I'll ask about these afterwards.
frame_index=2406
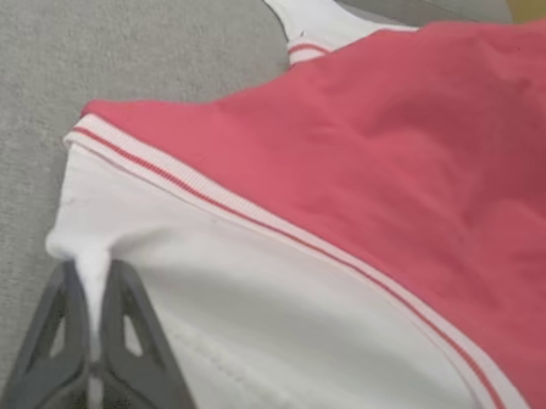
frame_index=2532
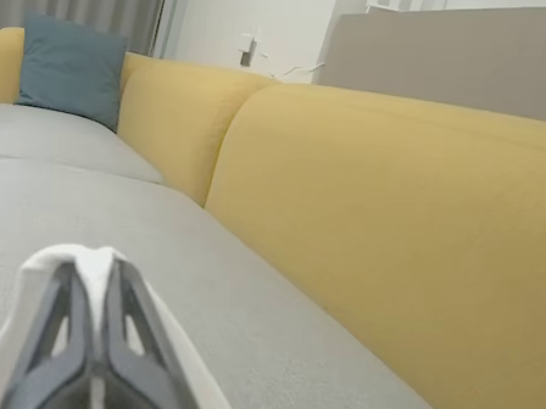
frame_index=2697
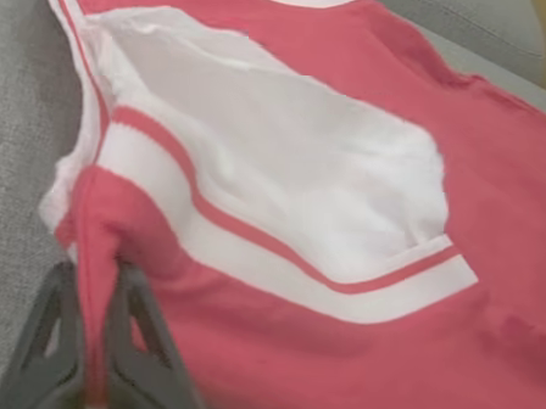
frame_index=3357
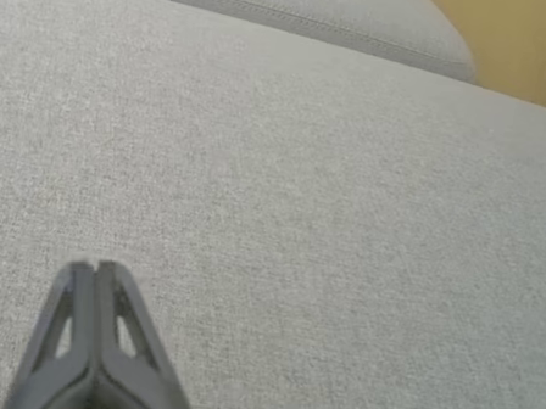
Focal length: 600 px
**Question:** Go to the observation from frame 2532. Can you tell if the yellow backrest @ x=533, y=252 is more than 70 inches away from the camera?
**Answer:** Nope

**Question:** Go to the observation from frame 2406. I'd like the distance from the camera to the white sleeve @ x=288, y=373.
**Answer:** Looks like 5.6 inches.

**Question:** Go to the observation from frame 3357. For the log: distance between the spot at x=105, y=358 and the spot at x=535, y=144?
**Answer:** Best guess: 17.3 inches.

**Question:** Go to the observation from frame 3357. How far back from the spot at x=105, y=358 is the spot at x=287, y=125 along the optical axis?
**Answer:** My estimate is 10.4 inches.

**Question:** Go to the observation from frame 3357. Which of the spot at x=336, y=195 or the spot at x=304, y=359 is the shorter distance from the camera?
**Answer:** The spot at x=304, y=359 is closer.

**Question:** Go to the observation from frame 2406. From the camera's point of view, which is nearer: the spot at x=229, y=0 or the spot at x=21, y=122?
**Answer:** The spot at x=21, y=122 is nearer.

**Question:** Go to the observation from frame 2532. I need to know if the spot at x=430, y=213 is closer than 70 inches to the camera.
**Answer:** Yep

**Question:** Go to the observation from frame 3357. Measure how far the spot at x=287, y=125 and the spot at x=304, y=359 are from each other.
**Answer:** The distance is about 6.0 inches.

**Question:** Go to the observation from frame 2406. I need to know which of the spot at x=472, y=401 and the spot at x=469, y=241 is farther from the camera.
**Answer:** The spot at x=469, y=241, by depth.

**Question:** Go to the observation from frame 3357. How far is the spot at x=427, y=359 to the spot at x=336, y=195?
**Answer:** I get 3.5 inches.

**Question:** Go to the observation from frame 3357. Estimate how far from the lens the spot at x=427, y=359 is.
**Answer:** Somewhere near 10.0 inches.

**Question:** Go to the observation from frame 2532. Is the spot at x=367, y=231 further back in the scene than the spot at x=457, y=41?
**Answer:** Nope

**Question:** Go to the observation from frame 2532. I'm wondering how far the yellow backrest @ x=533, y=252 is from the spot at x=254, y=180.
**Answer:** They're about 27.4 inches apart.

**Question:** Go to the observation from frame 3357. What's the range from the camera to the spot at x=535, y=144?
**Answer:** The depth is 18.4 inches.

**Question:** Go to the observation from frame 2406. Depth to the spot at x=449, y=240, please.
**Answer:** It's roughly 9.0 inches from the lens.

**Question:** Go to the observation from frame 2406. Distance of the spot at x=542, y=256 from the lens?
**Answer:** Depth: 10.4 inches.

